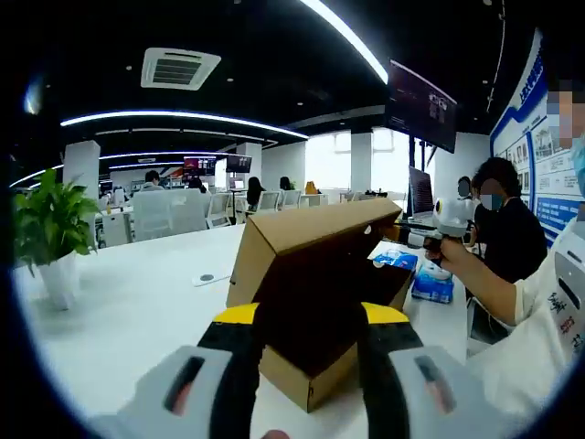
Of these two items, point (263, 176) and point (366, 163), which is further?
point (263, 176)

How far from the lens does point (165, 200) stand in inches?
34.95

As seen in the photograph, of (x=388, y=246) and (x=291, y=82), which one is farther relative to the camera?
(x=291, y=82)

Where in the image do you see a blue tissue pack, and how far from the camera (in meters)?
(433, 283), 0.347 meters

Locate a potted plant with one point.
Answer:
[50,229]

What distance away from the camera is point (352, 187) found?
5.11 meters

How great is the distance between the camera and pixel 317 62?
1987 millimetres

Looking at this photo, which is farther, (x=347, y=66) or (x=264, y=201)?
(x=264, y=201)

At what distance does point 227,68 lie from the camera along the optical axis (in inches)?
72.74

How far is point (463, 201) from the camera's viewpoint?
0.27 m

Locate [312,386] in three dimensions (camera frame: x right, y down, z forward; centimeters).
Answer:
(0.5, 14.6, 12.6)

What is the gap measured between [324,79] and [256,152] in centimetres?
375.0

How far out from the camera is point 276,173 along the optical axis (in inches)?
237.33

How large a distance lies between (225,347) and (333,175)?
5628mm

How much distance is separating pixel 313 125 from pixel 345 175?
1713mm

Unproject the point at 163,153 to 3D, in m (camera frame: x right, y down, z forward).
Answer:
(-4.268, -2.064, 4.310)

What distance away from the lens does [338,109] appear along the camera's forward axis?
3.71 metres

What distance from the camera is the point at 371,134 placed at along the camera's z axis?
4568mm

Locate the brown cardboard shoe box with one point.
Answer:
(306, 370)

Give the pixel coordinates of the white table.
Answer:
[137, 311]

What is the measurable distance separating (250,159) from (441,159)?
419.8cm
